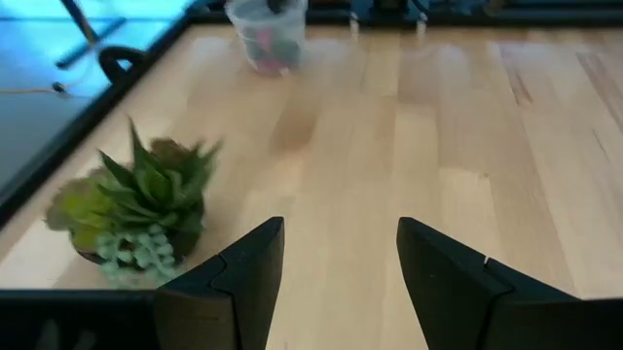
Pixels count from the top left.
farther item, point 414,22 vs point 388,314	point 414,22
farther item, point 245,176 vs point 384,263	point 245,176
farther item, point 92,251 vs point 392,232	point 392,232
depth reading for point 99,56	48.5 cm
